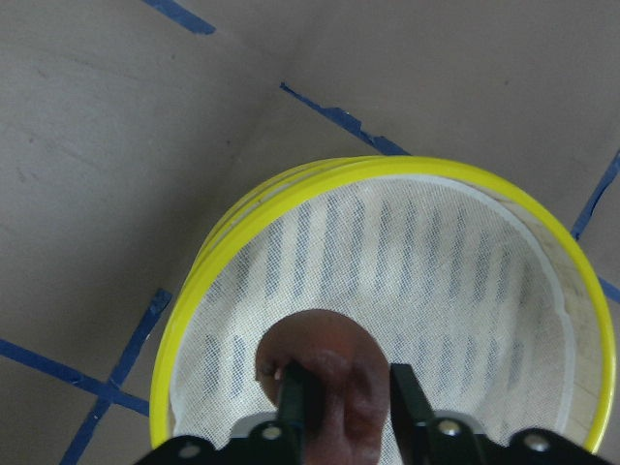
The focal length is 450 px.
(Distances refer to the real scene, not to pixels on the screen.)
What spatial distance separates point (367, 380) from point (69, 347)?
22.2 cm

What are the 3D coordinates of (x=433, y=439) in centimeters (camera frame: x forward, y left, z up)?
(11.0, -3.0, -5.0)

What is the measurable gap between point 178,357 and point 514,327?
175 mm

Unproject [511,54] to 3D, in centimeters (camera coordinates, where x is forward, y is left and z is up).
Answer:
(31.2, -13.9, 12.5)

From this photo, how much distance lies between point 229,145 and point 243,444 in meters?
0.21

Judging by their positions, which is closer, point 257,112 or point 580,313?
point 580,313

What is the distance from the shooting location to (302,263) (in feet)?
0.73

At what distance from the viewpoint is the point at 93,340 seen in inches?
11.50

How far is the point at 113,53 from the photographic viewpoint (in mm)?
270

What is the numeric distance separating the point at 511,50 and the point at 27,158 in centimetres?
32.3

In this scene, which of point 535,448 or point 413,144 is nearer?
point 535,448

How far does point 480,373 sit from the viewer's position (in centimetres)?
24.5

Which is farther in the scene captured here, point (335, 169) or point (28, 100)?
point (28, 100)

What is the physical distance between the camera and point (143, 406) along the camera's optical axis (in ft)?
1.00

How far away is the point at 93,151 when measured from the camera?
0.28 metres

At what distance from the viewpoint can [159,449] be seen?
10.6 cm

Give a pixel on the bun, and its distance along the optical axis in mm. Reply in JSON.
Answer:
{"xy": [320, 350], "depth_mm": 156}

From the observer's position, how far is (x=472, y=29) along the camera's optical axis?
1.000 ft
